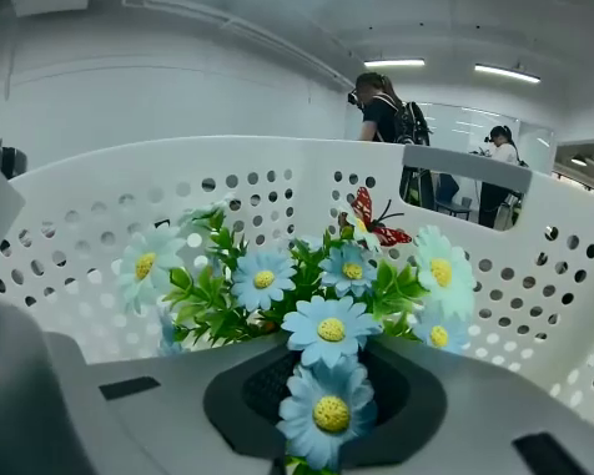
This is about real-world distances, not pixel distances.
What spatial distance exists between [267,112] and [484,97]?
4826 millimetres

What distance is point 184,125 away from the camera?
7.483 ft

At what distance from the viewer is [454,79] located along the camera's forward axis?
248.2 cm

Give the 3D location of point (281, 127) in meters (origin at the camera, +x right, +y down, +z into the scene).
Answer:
(-0.378, -2.214, 3.497)

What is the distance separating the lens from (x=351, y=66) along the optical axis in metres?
3.811

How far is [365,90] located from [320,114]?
12.157 feet

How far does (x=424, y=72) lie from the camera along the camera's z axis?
9.360 ft

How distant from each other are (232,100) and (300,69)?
1.814 meters

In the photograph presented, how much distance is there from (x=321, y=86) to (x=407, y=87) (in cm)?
216.3

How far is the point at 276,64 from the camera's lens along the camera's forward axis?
110.01 inches

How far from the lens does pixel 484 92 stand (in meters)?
2.179

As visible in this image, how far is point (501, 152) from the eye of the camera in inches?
43.74

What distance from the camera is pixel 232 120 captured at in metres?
2.762

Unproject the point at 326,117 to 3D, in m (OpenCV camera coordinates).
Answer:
(0.664, -3.109, 4.286)

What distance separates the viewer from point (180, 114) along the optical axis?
7.148 feet

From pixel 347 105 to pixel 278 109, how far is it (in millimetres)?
2521

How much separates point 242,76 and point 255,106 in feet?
1.824

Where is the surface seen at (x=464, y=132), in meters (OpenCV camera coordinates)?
(3.799, -2.484, 2.894)
